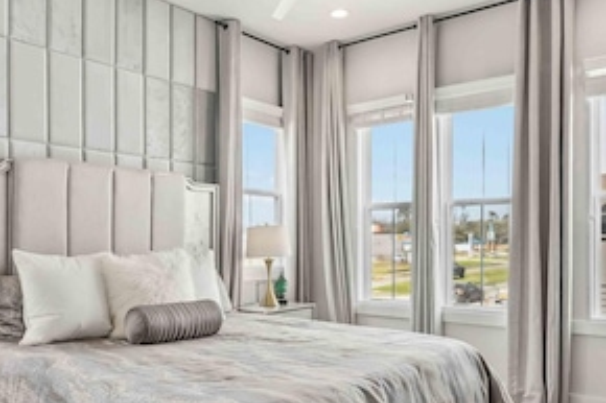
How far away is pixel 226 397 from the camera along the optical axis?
1901 mm

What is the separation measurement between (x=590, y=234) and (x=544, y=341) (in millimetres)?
801

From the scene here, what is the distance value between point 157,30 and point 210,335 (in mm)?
2319

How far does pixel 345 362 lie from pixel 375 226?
3.12 m

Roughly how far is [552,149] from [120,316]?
3064mm

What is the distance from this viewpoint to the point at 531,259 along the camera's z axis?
4.36m

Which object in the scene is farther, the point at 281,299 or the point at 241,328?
the point at 281,299

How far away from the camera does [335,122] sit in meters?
5.55

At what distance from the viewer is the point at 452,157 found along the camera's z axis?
16.7 ft

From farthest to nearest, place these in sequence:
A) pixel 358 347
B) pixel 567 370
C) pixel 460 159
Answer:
pixel 460 159
pixel 567 370
pixel 358 347

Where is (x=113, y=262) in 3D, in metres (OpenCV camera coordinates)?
(-1.06, 0.35, 3.32)

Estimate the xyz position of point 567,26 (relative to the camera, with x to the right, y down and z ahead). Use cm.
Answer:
(175, -115, 440)

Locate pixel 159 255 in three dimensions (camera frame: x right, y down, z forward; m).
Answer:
(-0.88, 0.34, 3.63)

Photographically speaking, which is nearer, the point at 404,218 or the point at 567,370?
the point at 567,370

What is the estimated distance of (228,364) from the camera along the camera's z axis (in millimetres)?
2473

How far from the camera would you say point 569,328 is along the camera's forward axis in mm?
4276

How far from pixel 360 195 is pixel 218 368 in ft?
11.2

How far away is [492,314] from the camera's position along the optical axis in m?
4.72

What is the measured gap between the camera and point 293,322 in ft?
12.0

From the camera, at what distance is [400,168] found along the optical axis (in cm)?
545

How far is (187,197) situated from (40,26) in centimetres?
146

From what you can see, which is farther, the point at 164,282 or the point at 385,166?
the point at 385,166

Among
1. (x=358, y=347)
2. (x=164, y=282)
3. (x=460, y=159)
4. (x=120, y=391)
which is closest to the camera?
(x=120, y=391)
